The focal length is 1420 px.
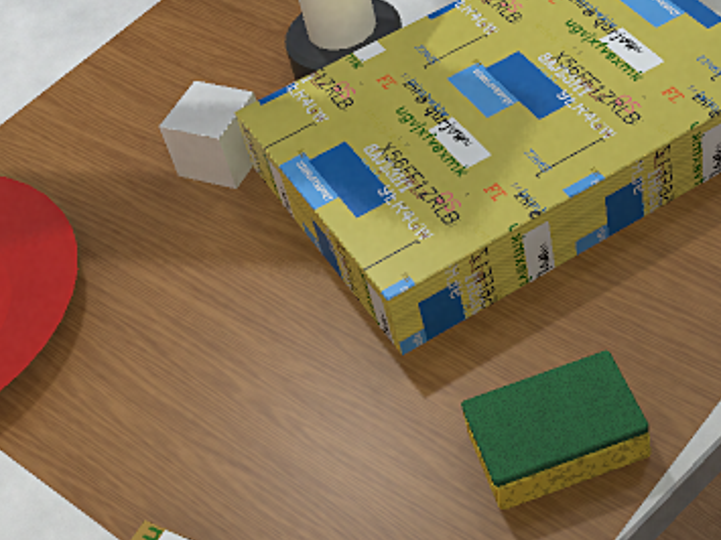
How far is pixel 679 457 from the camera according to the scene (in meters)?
0.74

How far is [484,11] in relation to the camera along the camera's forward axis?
0.94 metres

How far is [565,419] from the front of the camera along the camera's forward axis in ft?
2.41

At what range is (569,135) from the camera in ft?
2.76

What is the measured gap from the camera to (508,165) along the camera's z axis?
2.740ft

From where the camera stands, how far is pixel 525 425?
29.06 inches

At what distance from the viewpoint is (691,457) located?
739mm

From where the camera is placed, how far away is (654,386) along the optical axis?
0.77 metres
